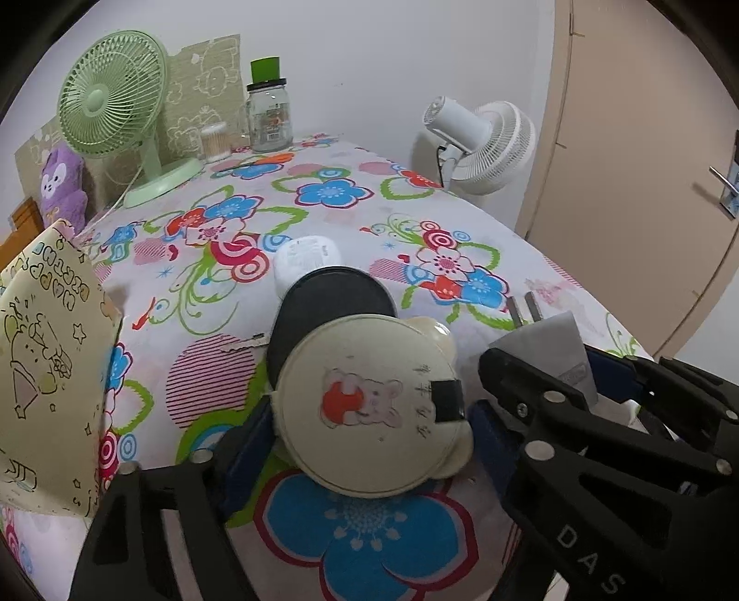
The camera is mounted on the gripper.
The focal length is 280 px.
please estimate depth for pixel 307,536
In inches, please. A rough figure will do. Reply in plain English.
From the viewpoint of this photo, pixel 307,536 is 3 inches away.
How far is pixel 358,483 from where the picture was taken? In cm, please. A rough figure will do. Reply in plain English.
Relative to the camera, pixel 358,483 sits at a depth of 9 centimetres.
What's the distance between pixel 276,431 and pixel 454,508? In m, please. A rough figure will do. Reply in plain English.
The Euclidean distance from pixel 276,431 to pixel 454,508 measures 0.08 metres.
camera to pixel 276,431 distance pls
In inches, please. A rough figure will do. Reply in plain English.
Pixel 276,431 sits 4 inches from the camera.
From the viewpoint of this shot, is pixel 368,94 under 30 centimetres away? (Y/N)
N.
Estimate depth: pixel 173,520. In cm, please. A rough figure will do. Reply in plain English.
Pixel 173,520 has a depth from the camera of 8 centimetres.
